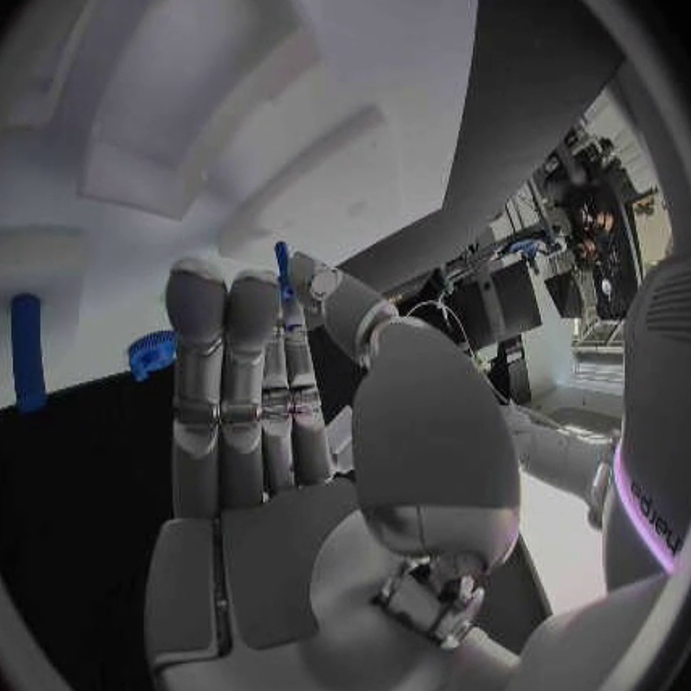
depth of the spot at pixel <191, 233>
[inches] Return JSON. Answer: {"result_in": 3.7}
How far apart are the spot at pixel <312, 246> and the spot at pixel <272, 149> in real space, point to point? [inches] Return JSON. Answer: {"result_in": 4.0}
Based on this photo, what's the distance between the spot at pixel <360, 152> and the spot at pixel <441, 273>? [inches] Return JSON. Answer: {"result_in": 43.6}
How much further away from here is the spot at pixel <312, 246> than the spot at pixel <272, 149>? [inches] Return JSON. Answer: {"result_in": 4.0}
